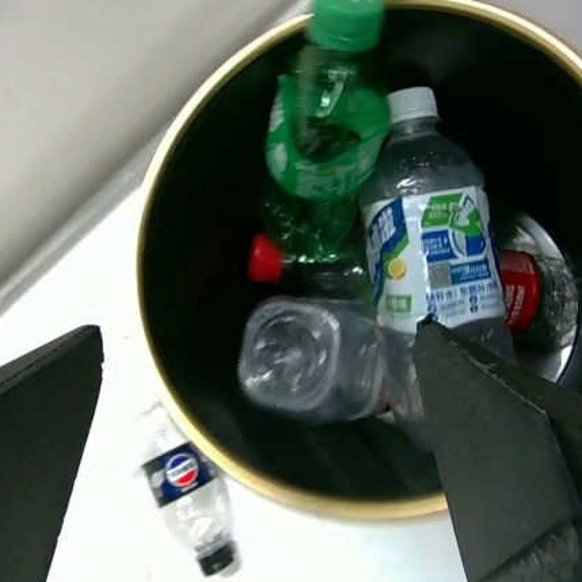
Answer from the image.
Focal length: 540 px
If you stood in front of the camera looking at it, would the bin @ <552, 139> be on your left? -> yes
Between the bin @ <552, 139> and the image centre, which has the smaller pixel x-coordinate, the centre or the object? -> the centre
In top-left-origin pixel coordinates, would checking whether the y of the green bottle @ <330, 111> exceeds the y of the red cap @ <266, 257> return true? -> no
